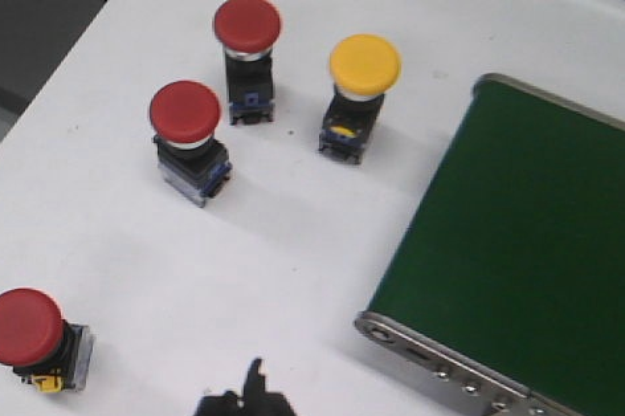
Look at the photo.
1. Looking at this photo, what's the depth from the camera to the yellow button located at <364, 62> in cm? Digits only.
34.9
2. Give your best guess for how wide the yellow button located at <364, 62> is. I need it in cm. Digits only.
3.7
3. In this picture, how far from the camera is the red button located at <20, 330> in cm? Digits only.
30.3
